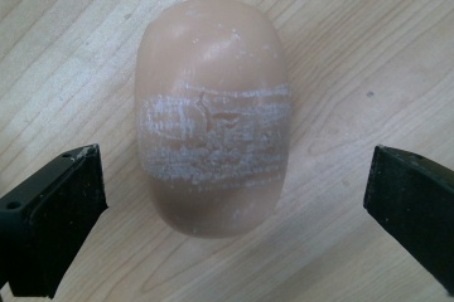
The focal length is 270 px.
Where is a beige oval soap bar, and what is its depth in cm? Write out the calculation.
Pixel: (213, 91)
Endpoints: (138, 118), (289, 118)
Size in the image = 289 - 138 = 151 px
Physical size ≈ 4.9 cm
Depth = focal length * physical size / size in the image = 270 * 4.9 / 151 = 8.8 cm
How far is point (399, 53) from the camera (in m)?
0.114
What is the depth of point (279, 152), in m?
0.100
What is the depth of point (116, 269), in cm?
13.9
